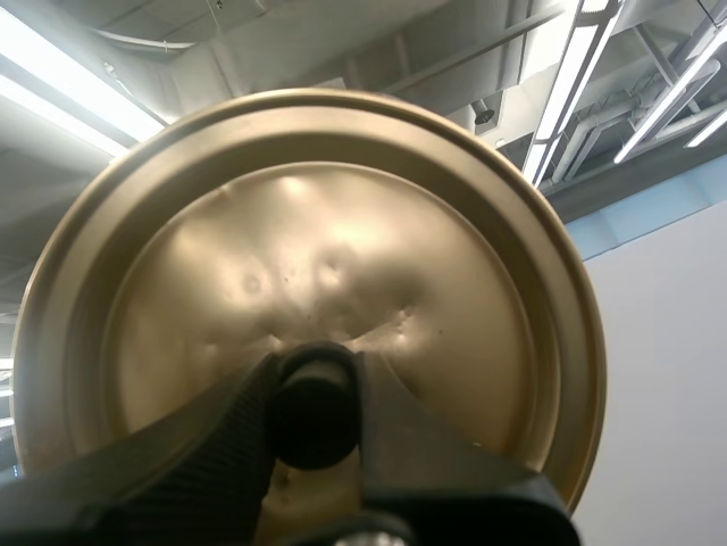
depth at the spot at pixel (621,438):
42 cm
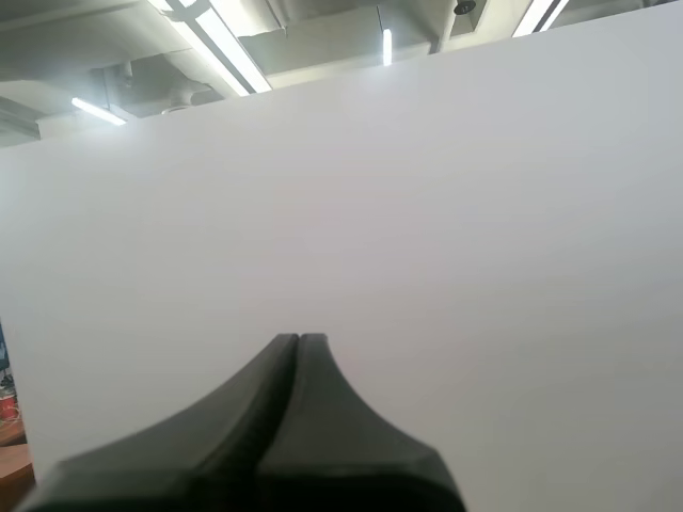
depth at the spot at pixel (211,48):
237 cm
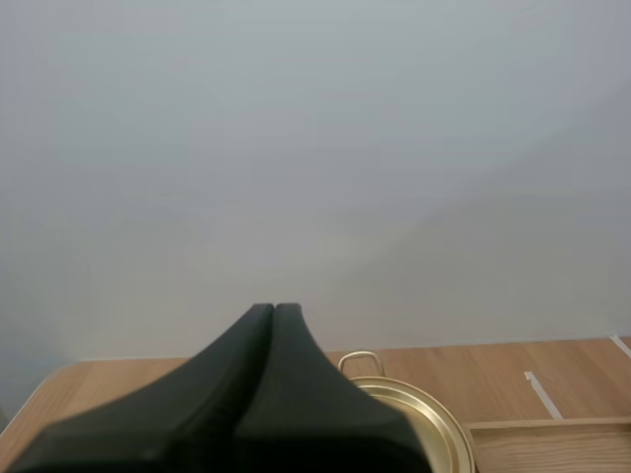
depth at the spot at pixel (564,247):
51 cm
